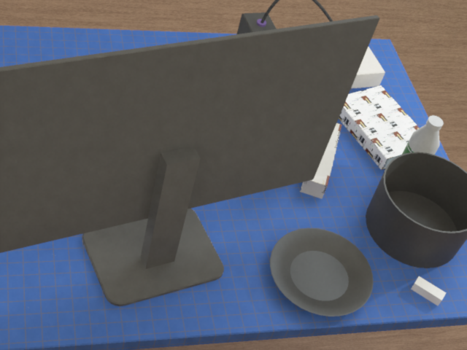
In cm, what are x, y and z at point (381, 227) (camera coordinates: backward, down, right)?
(-152.4, 10.0, 28.1)

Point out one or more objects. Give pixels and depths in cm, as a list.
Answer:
- monitor (166, 144): 120.6 cm
- plate (321, 272): 147.6 cm

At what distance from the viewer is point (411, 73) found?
3090mm

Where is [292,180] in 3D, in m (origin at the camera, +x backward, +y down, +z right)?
(-1.438, 0.010, 0.105)

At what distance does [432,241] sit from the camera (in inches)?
58.00

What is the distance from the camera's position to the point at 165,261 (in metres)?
1.405

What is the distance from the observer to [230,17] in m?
3.095

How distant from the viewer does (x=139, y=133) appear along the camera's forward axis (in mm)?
1160

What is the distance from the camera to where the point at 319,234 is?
1.519 m

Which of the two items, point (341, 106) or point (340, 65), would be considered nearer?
point (340, 65)

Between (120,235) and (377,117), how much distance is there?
0.650m

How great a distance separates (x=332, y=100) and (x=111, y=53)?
0.425 m

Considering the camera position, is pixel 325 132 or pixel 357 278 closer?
pixel 325 132

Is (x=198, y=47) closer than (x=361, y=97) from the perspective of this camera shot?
Yes

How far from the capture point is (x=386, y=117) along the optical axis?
1.758m

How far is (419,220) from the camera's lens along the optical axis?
5.295 ft

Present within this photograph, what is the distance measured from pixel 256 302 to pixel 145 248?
0.712 feet

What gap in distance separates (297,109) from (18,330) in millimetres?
567
